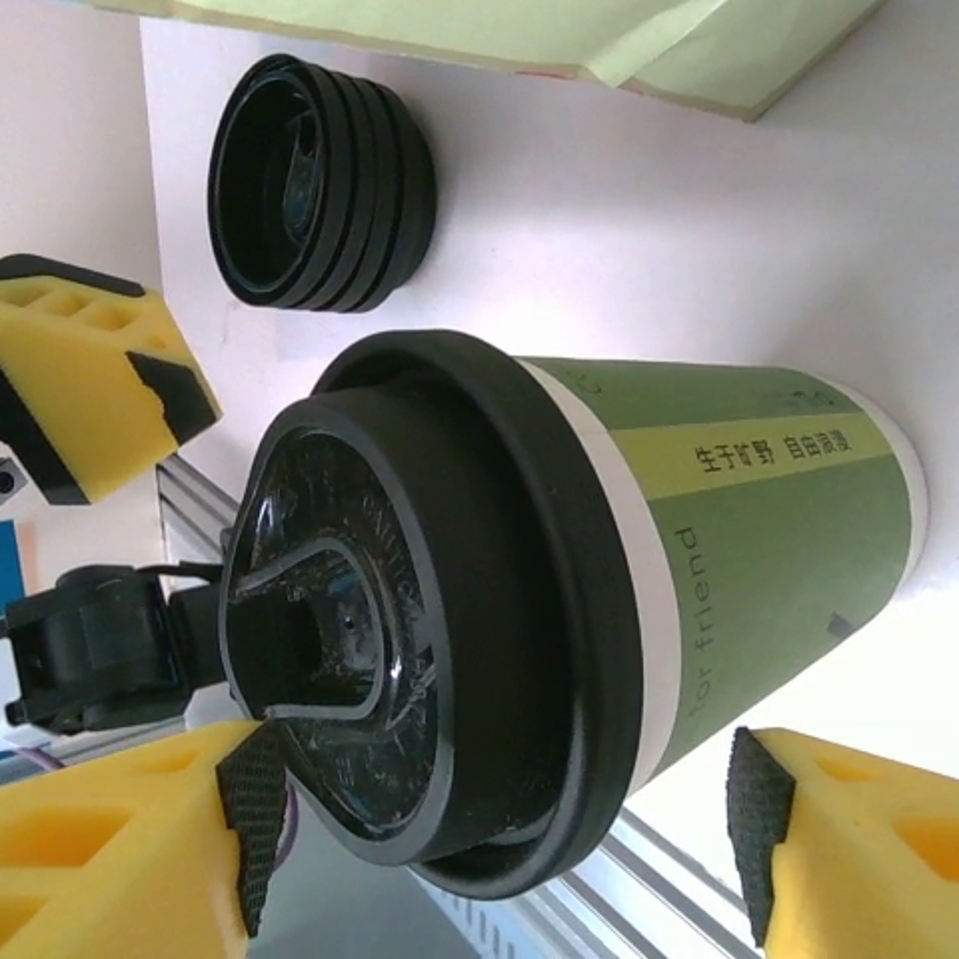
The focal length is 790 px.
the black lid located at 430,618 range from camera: 0.095 metres
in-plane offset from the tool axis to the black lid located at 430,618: left: 0.009 metres, then up: 0.015 metres
